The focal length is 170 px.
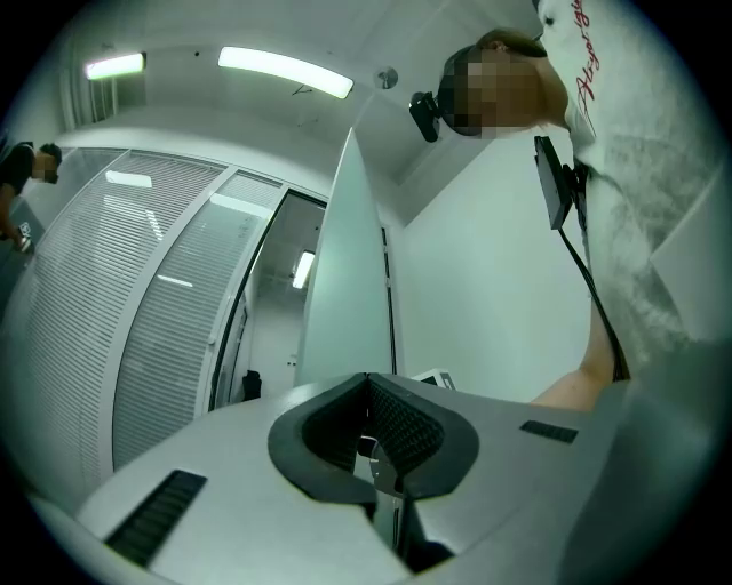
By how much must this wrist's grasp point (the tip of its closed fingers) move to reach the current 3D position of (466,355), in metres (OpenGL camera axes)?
(0.543, -0.305, -0.721)

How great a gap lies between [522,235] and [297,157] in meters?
1.911

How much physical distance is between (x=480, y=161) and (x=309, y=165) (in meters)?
1.478

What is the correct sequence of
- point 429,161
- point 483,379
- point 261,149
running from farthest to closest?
1. point 429,161
2. point 261,149
3. point 483,379

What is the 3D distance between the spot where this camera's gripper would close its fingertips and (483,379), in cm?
92.6

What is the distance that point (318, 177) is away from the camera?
136.3cm

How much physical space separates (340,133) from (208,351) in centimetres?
259.3

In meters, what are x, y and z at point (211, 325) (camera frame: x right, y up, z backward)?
(-0.630, -0.142, -0.562)

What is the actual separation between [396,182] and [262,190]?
1.954 metres

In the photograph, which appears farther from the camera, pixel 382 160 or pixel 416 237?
pixel 382 160

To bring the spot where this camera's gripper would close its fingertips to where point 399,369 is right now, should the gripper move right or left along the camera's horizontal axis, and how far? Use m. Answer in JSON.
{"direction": "right", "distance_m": 0.183}

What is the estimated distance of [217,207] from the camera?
77.8cm

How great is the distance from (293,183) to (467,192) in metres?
1.311

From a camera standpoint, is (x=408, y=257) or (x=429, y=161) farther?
(x=429, y=161)

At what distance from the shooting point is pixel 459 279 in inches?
39.35

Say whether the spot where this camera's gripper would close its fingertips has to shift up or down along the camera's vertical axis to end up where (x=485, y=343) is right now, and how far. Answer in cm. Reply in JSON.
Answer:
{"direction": "down", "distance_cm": 21.8}

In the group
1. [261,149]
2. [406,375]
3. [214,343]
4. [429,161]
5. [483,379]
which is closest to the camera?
[214,343]

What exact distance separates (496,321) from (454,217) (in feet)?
2.619

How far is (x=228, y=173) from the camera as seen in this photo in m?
0.895

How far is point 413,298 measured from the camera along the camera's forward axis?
1.220 meters

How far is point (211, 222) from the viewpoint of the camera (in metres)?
0.726

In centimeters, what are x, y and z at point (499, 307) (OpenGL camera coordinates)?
(67.8, -8.9, -74.3)

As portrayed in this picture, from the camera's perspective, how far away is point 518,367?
22.94 inches

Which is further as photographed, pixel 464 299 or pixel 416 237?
pixel 416 237

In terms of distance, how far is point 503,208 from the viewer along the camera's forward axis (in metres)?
0.796

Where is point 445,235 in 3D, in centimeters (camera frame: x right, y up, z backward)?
(59.4, 40.4, -117.7)

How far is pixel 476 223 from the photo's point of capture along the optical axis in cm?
96.1
